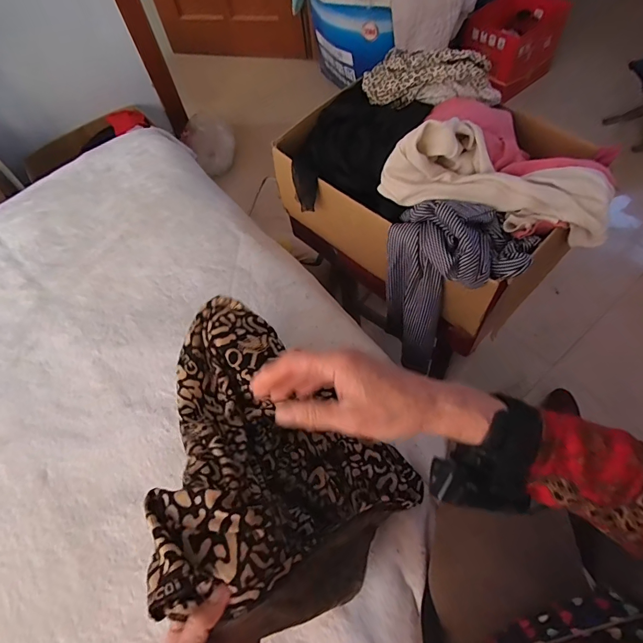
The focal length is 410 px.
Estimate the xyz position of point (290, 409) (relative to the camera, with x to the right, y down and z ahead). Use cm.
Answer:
(-2.4, 6.7, 31.2)

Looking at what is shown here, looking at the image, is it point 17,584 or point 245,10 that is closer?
point 17,584

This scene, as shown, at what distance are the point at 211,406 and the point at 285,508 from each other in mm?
148

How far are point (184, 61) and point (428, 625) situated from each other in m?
2.42

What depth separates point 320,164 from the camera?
26.62 inches

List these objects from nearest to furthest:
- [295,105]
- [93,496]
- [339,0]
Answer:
[93,496] → [339,0] → [295,105]

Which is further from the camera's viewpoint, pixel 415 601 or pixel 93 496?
pixel 93 496

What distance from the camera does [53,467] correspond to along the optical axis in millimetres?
550

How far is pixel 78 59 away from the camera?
1365 mm

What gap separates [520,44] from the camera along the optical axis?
1.56 metres

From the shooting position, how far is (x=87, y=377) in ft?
2.01

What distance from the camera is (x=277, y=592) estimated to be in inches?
12.92

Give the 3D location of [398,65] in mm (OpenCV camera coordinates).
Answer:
(135, -449, 711)

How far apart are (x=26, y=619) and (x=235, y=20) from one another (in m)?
2.32

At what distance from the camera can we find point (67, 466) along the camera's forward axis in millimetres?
550

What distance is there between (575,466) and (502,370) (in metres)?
1.02

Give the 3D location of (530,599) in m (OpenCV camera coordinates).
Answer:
(0.216, 0.286, 0.418)

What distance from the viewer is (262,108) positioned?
185.6cm

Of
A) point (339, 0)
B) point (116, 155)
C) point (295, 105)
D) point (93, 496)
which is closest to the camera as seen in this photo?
point (93, 496)

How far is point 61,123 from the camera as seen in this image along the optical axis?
1.43 m

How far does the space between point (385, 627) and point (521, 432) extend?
330 millimetres

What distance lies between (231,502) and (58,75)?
63.85 inches

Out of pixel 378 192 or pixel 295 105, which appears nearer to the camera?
pixel 378 192
